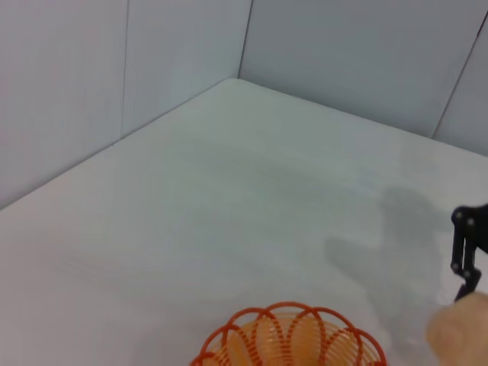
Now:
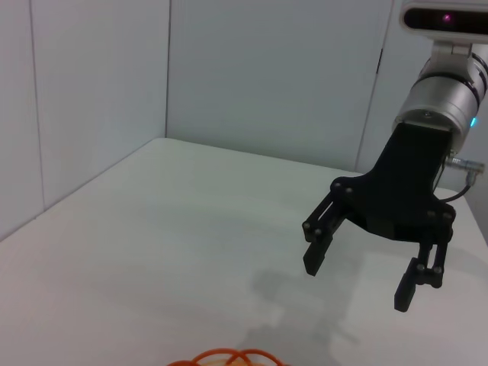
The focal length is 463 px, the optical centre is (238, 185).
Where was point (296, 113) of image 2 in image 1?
[380, 70]
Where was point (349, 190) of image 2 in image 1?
moved
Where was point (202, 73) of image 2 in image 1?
[287, 15]
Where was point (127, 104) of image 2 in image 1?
[209, 39]
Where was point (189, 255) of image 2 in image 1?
[257, 203]
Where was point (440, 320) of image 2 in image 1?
out of view
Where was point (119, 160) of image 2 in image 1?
[193, 96]
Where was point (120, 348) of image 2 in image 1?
[189, 283]
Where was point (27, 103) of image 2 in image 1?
[120, 28]
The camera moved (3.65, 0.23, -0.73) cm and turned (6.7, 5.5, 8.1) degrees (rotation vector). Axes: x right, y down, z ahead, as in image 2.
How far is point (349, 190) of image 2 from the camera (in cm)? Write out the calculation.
Match in image 1: it moved, so can't triangulate
Depth ≈ 38.3 cm
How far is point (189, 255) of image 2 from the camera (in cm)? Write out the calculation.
Match in image 1: (257, 203)
Lens distortion: small
With the camera's turn undone = (257, 203) rotated by (-6.7, -5.5, -8.1) degrees = (219, 258)
Parallax in x = 219 - 189 = 30 px
Pixels from centre = 219 - 238 = -19 px
Depth = (focal length × move right - pixels from centre × move ahead) / parallax = (463 × 3.65 - (-19) × (-0.73)) / 30 = (1689.95 - 13.87) / 30 = 1676.08 / 30 = 55.9 cm
